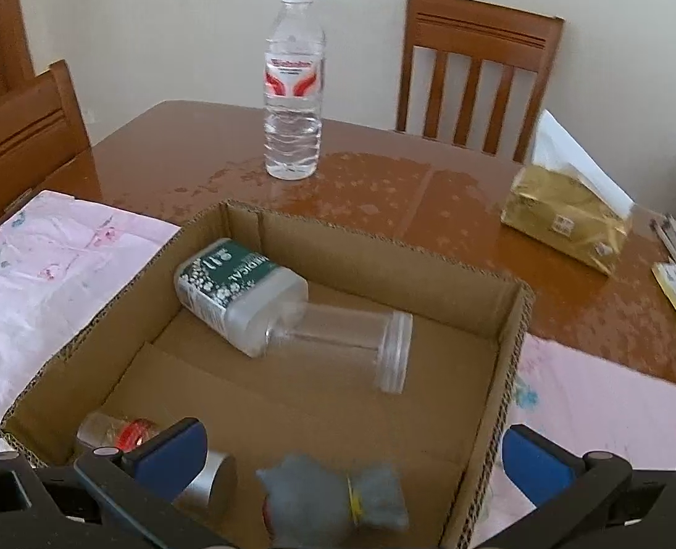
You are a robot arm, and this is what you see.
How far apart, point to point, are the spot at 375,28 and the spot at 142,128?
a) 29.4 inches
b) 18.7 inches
a
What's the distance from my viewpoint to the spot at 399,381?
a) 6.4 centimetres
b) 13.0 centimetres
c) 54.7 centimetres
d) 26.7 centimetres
d
